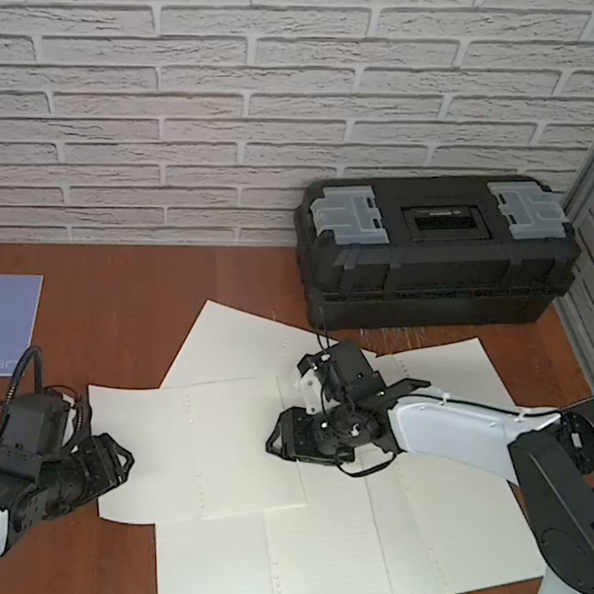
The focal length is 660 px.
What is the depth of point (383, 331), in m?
1.115
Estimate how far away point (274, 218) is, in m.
1.227
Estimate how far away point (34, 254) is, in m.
1.241
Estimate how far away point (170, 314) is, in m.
1.145
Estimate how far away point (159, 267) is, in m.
1.235
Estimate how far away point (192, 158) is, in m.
1.133
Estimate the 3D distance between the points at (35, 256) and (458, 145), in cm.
76.9
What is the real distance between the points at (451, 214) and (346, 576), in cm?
56.2
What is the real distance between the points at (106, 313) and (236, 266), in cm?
24.7
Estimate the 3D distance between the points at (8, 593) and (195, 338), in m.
0.470
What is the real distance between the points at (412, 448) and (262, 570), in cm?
30.0
